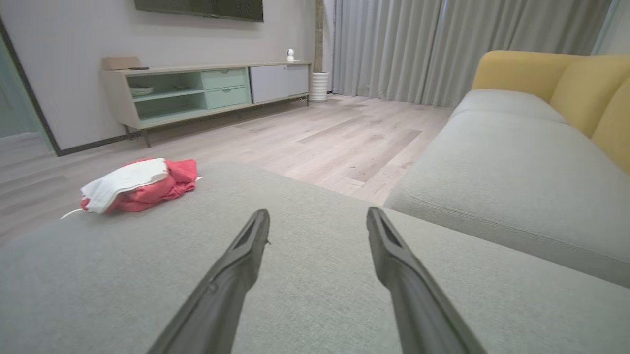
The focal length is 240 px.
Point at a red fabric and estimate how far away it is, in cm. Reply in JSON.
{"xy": [134, 200], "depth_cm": 38.5}
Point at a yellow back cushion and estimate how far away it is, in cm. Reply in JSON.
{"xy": [574, 96], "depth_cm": 134.7}
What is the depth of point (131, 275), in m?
0.28
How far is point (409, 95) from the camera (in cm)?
338.4
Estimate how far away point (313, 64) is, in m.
3.20
